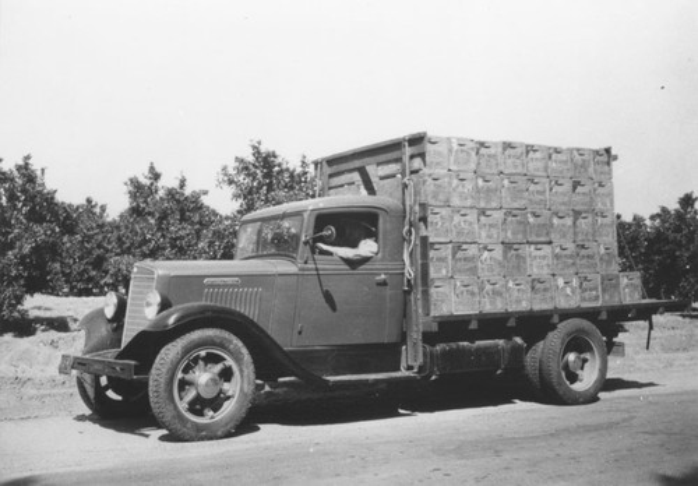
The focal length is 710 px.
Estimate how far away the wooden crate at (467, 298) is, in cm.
734.8
